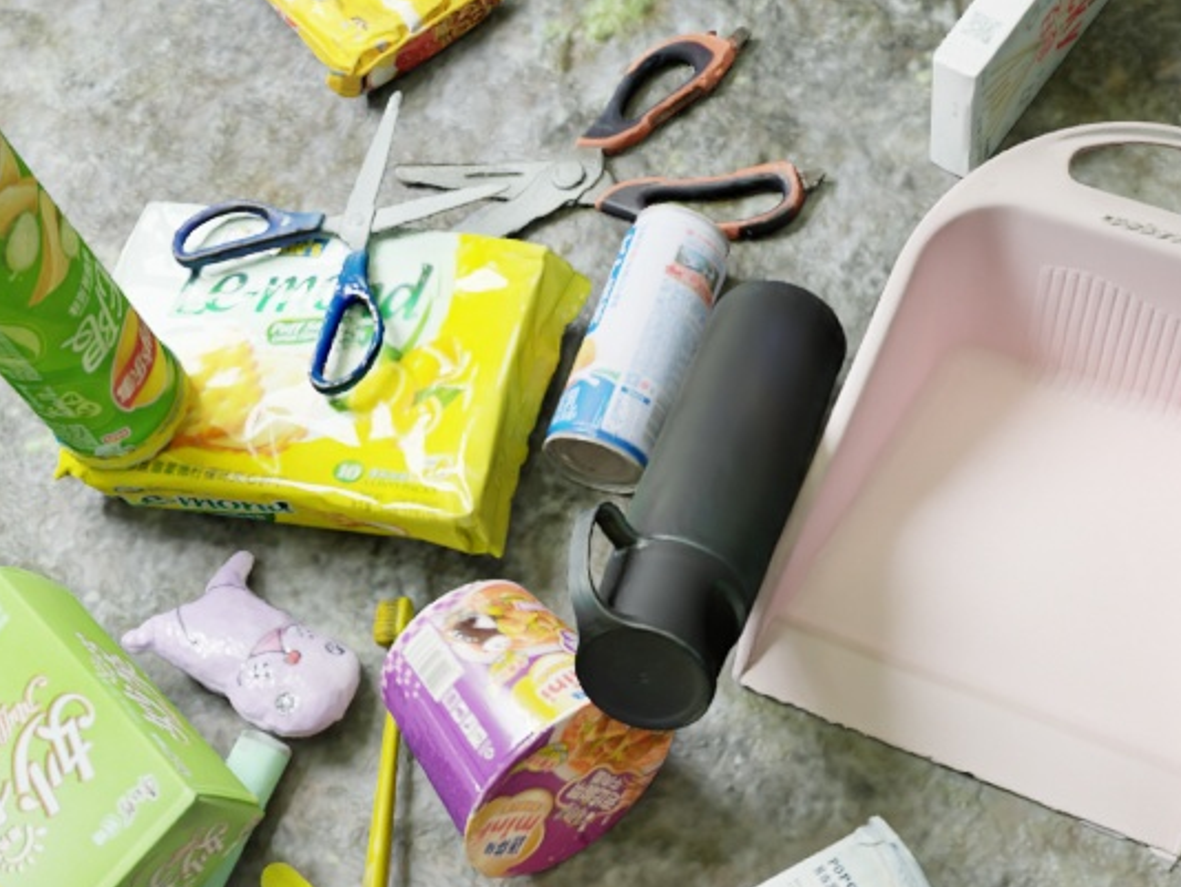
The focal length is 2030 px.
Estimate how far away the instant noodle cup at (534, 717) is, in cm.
90.7
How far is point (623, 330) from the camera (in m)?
0.960
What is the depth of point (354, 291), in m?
0.974
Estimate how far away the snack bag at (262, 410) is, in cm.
99.9
